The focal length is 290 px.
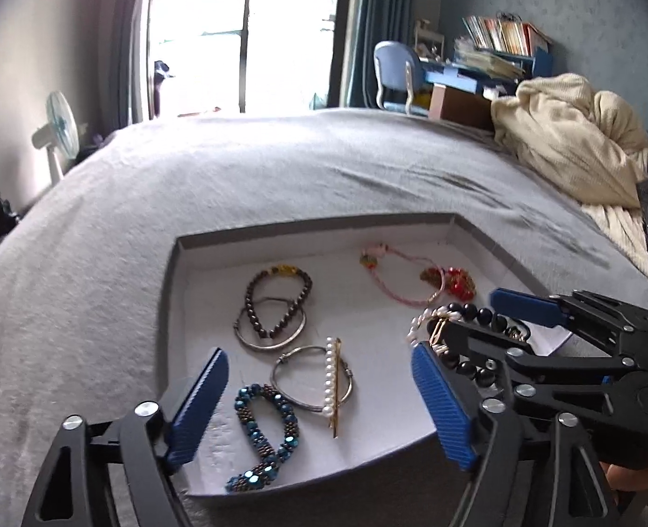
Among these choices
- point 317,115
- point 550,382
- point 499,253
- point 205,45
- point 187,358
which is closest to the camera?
point 550,382

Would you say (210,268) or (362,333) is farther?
(210,268)

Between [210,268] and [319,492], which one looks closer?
[319,492]

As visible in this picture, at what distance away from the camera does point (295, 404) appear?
0.469 ft

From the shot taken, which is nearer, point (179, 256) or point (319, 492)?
point (319, 492)

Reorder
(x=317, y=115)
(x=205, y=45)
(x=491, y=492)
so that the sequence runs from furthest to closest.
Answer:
(x=205, y=45)
(x=317, y=115)
(x=491, y=492)

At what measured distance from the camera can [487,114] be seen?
102.2 centimetres

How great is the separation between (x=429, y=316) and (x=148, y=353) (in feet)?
0.672

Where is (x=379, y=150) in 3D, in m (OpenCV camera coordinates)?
(0.122, -0.250, 0.595)

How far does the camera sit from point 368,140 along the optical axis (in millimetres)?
665

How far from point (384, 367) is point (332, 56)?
8.479ft

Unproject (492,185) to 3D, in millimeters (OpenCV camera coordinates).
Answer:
(381, -181, 558)

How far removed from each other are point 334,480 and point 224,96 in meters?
2.871

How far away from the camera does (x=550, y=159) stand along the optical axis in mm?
719

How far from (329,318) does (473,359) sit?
10.6 cm

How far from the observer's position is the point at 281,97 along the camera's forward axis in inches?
90.04

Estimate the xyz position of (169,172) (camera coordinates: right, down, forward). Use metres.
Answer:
(-0.253, -0.153, 0.409)

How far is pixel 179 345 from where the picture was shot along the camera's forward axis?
0.156m

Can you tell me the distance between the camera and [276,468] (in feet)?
0.356

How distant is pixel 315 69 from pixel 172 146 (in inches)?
86.22

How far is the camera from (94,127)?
5.013ft

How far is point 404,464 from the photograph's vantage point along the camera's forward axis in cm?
11.9

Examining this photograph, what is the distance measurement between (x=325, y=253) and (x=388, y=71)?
4.639ft
